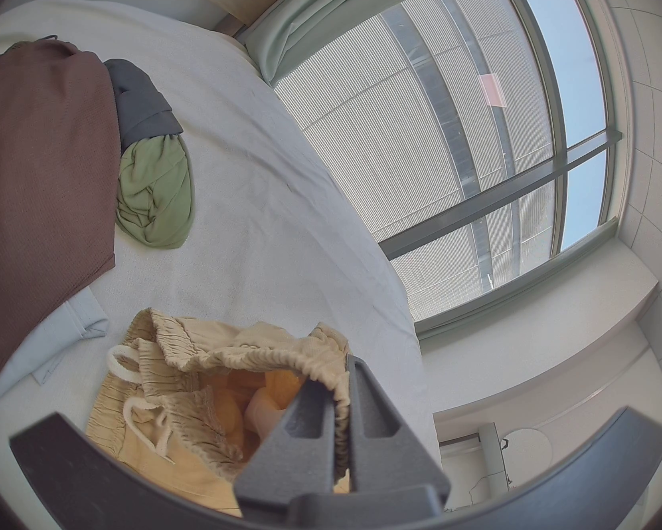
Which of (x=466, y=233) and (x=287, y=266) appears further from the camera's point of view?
(x=466, y=233)

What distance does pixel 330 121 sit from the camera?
96.6 centimetres

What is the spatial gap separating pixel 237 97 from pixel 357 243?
2.293ft

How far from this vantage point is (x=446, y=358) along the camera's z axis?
172.1cm

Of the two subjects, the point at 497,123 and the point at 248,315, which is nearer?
the point at 248,315

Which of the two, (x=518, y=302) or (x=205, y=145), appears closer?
(x=205, y=145)

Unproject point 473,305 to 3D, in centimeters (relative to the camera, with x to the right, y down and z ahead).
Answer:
(132.6, 39.7, 167.2)

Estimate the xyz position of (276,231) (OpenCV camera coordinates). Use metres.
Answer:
(-0.107, -0.064, 0.395)

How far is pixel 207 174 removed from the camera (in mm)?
280

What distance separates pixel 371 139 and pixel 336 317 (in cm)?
102.8

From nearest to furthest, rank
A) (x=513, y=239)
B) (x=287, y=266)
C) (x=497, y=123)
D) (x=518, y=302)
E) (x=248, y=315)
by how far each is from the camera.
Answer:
(x=248, y=315) → (x=287, y=266) → (x=497, y=123) → (x=513, y=239) → (x=518, y=302)

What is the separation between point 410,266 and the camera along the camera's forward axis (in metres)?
1.570

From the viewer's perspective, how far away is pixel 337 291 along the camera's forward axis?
1.735 ft

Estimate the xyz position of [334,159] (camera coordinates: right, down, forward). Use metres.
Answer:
(0.021, -0.614, 1.121)

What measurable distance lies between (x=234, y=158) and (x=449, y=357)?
85.74 inches

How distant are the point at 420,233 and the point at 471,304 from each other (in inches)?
36.95

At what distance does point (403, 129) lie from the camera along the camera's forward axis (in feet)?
3.240

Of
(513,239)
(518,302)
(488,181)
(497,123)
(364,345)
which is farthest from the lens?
(518,302)

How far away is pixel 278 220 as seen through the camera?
0.418 meters

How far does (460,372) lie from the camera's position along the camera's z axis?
1578 mm

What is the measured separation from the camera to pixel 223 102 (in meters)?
0.367

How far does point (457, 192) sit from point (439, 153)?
0.328 m

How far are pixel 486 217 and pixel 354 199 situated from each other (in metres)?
0.999
